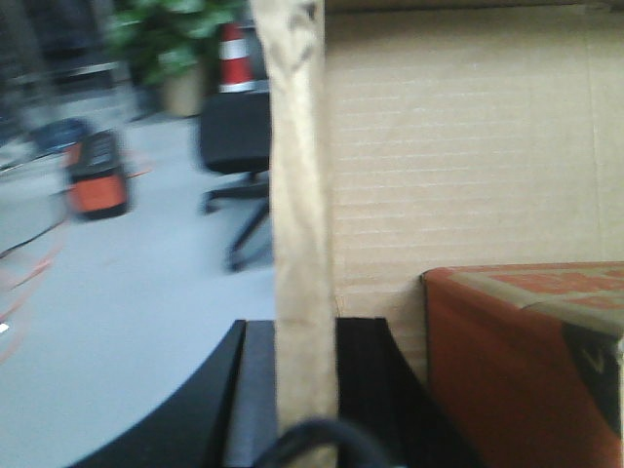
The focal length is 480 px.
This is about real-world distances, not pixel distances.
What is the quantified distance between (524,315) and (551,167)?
130 millimetres

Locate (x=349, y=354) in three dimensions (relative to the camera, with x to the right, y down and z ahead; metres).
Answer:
(0.010, 0.027, 0.093)

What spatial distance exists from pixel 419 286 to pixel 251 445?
0.20 metres

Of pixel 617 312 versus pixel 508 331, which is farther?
pixel 508 331

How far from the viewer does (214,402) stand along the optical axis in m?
0.08

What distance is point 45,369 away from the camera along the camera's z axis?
138.9 cm

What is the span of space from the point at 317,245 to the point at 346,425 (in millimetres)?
29

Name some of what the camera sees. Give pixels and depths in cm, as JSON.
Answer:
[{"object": "box", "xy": [517, 362], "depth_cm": 16.8}]

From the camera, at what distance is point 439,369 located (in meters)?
0.24

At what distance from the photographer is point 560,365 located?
0.14 m

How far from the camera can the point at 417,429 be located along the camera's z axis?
0.07 m

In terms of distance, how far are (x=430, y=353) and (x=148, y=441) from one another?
208mm

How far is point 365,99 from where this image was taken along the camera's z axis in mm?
262

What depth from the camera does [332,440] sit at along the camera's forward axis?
7.4cm

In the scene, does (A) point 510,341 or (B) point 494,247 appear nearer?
(A) point 510,341

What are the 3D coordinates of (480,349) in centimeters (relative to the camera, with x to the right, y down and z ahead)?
(7.3, 5.5, 19.6)

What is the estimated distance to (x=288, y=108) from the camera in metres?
0.09
